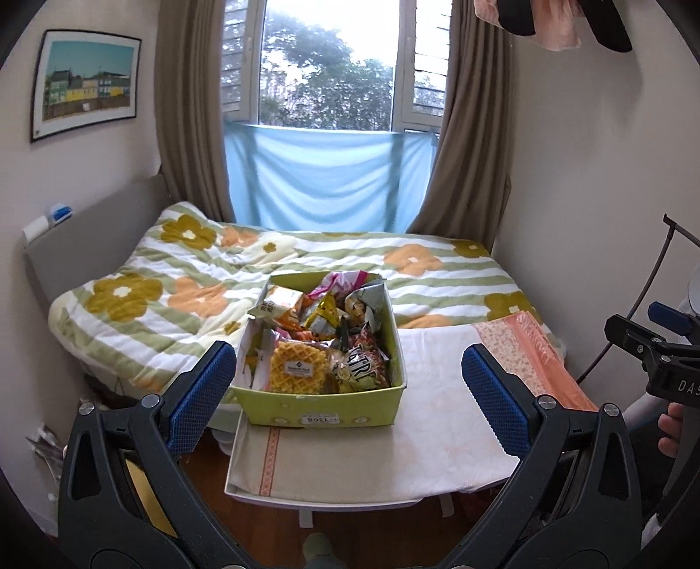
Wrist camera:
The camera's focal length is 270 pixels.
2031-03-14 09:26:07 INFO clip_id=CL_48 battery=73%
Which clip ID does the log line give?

The clip ID in the log line is CL_48.

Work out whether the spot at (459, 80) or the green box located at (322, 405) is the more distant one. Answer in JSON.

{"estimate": "spot at (459, 80)"}

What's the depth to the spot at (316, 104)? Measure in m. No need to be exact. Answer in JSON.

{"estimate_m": 1.4}

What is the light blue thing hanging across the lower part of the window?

It is a piece of thin blue cloth hung like a curtain.

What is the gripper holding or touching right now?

Nothing, it's empty

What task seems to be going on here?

Picking or sorting packaged snacks

